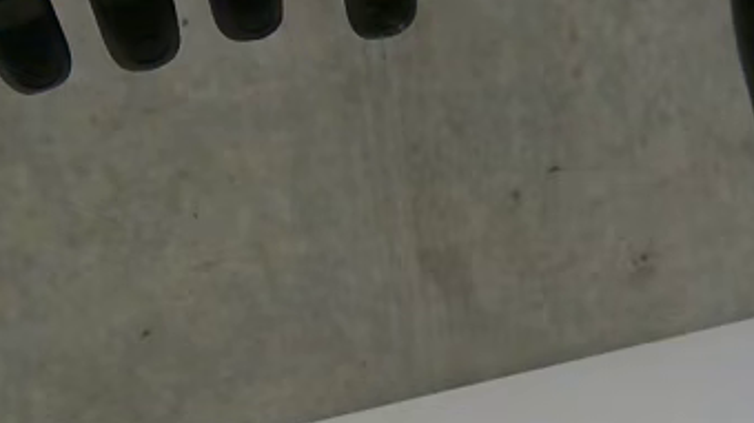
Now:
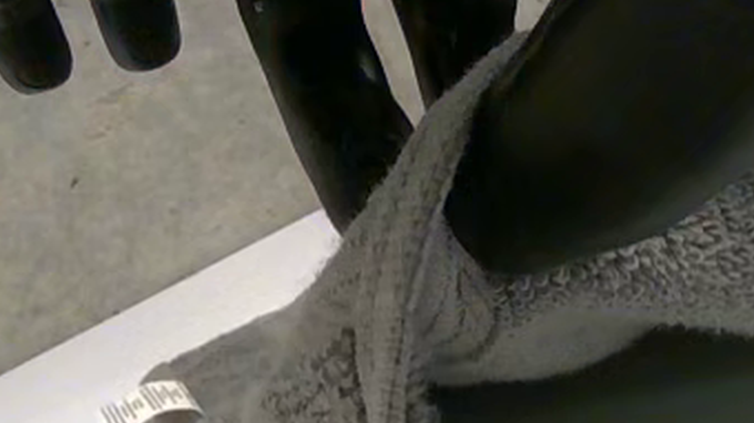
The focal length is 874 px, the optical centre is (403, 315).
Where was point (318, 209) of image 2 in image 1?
[365, 409]
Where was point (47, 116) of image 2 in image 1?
[139, 271]
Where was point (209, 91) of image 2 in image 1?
[293, 281]
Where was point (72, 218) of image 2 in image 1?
[133, 365]
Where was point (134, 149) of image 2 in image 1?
[208, 317]
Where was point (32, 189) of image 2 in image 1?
[105, 332]
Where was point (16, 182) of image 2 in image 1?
[93, 323]
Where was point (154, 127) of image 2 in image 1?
[232, 301]
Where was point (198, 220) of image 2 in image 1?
[249, 393]
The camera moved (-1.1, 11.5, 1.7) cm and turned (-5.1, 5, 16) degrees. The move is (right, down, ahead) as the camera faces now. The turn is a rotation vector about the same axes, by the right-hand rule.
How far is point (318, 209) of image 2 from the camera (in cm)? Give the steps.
Same point in image 1: (365, 409)
Lens distortion: small
Without the rotation = (365, 409) rotated by (5.1, -5, -16) degrees = (306, 350)
Parallax in y = 350 - 209 = 141 px
Pixels from centre = 350 - 315 = 35 px
Depth = (focal length * move down - pixels from centre * move ahead) / parallax = (874 * 11.5 - 35 * 1.7) / 141 = (10051 - 59.5) / 141 = 9991.5 / 141 = 70.9 cm
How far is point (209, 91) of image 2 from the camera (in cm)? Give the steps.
Same point in image 1: (293, 281)
Lens distortion: small
Without the rotation = (293, 281) rotated by (5.1, -5, -16) degrees = (198, 246)
Parallax in y = 246 - 91 = 155 px
Pixels from centre = 246 - 315 = -69 px
Depth = (focal length * move down - pixels from centre * move ahead) / parallax = (874 * 11.5 - (-69) * 1.7) / 155 = (10051 - (-117.3)) / 155 = 10168.3 / 155 = 65.6 cm
